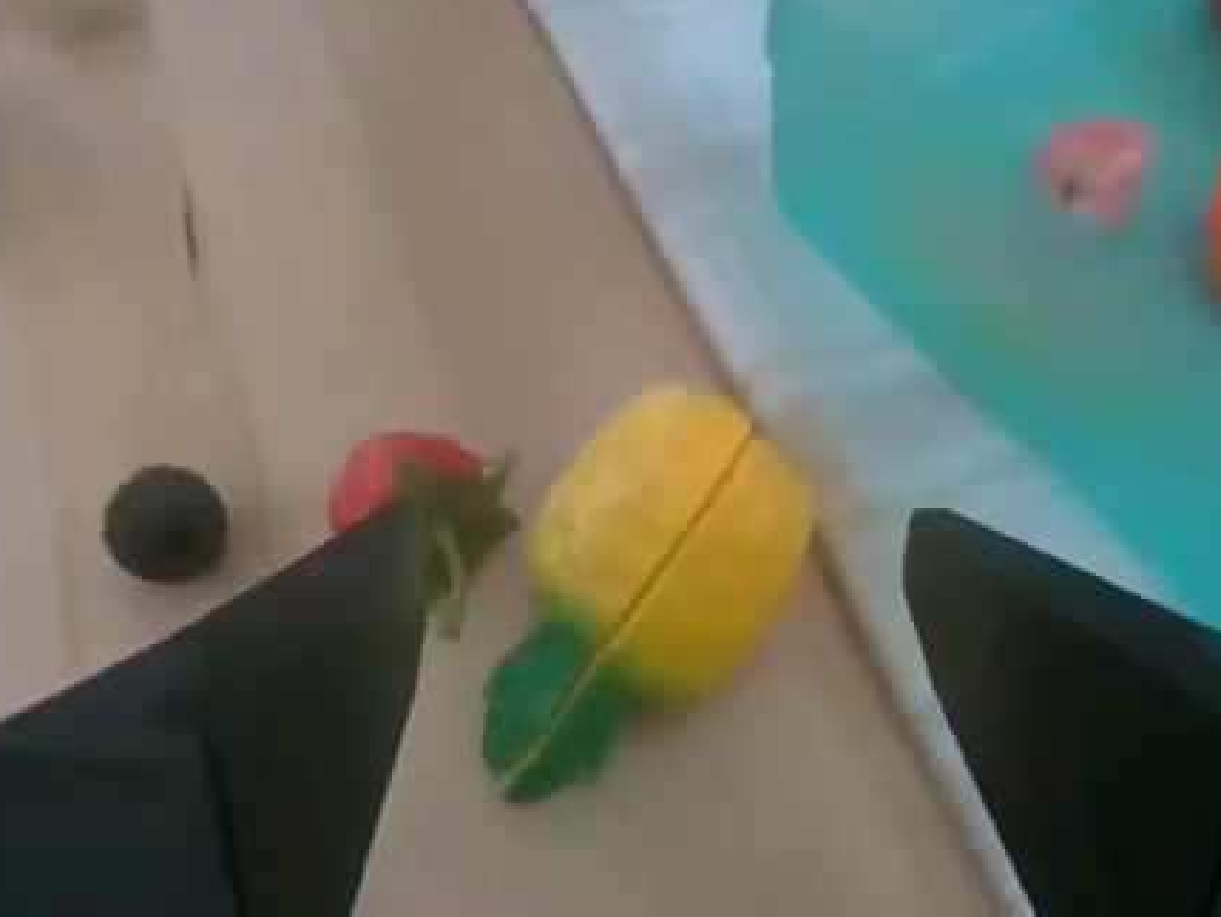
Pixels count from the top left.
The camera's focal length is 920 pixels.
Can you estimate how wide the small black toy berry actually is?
~2.4 cm

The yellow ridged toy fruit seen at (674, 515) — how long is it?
~7.9 cm

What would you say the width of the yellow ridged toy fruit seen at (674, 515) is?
~4.4 cm

